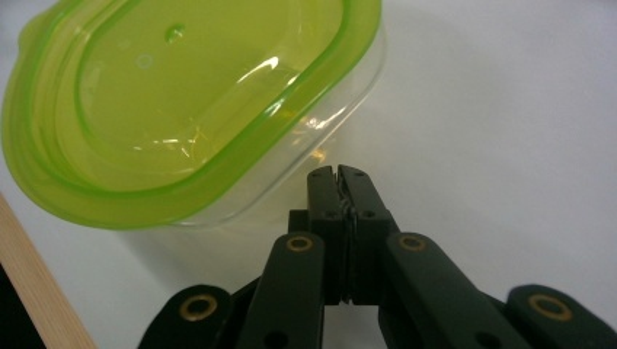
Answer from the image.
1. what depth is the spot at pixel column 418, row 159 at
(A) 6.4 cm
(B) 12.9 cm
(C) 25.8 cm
B
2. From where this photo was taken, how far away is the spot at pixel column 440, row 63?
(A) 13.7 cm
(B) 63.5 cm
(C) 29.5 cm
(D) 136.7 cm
A
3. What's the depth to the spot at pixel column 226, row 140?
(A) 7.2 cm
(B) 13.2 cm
B
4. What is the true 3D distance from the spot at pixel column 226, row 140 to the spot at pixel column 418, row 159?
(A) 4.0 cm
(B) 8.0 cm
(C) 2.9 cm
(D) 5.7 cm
B
